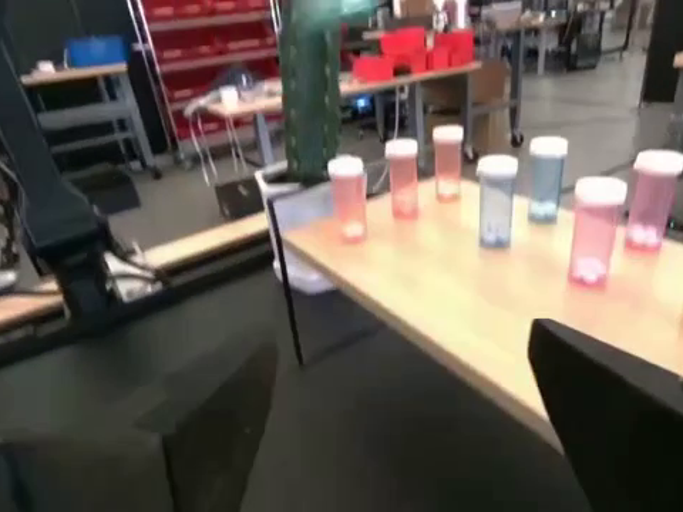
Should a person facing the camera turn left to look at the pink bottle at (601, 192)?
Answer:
yes
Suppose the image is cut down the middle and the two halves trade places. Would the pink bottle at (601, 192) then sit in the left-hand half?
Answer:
yes
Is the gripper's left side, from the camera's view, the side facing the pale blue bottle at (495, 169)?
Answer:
no
